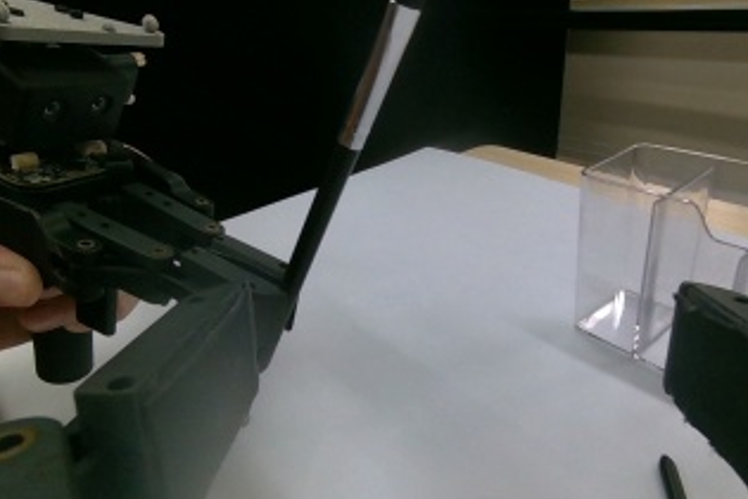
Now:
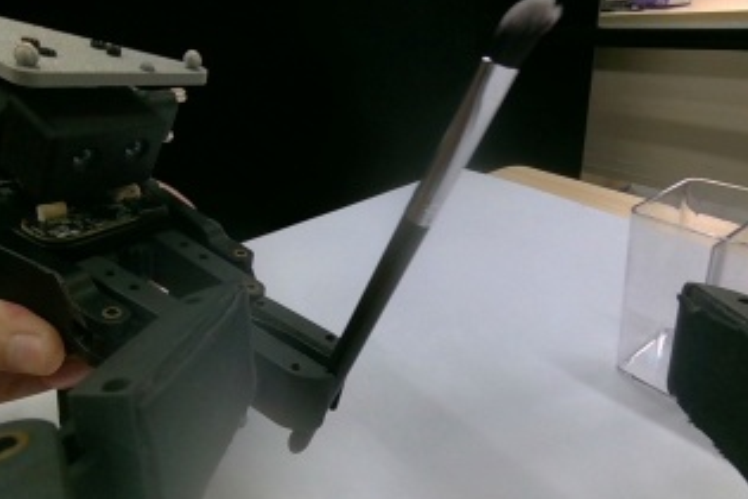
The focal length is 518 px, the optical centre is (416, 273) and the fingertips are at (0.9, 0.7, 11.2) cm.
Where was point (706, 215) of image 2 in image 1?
[654, 178]
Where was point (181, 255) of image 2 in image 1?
[147, 202]
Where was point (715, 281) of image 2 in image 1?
[659, 240]
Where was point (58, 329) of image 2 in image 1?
[36, 265]
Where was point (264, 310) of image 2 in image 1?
[224, 244]
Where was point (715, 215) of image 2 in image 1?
[660, 175]
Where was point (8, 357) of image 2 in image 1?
out of view
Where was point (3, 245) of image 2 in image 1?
out of view
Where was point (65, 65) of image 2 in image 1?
[33, 22]
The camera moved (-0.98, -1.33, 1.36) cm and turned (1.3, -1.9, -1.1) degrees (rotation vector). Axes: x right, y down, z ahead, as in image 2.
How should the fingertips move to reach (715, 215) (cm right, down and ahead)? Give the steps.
Match in image 1: (660, 175)
Lens distortion: small
With the camera's turn undone = (660, 175) rotated by (-1.3, 1.9, 1.1) degrees = (682, 191)
Parallax in x = 682 - 715 = -33 px
Pixels from centre = 682 - 416 = 266 px
Depth = (focal length * move right - pixels from centre * move ahead) / parallax = (518 * (-0.98) - 266 * 1.36) / (-33) = (-507.64 - 361.76) / (-33) = -869.4 / (-33) = 26.3 cm
Right of the camera: about 15.3 cm
Down from the camera: about -3.0 cm
Offset = (right, down, depth) - fingertips = (15.3, -3.0, 26.3) - (0.9, 0.7, 11.2) = (14.4, -3.7, 15.1) cm
If I closed now, would that point be between the fingertips? no
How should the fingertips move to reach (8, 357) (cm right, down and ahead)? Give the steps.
Match in image 1: out of view, so can't triangulate
Estimated depth: about 14.9 cm
Right of the camera: about -11.9 cm
Down from the camera: about 2.4 cm
Offset = (right, down, depth) - fingertips = (-11.9, 2.4, 14.9) - (0.9, 0.7, 11.2) = (-12.8, 1.7, 3.7) cm
If I closed now, would that point be between the fingertips? no
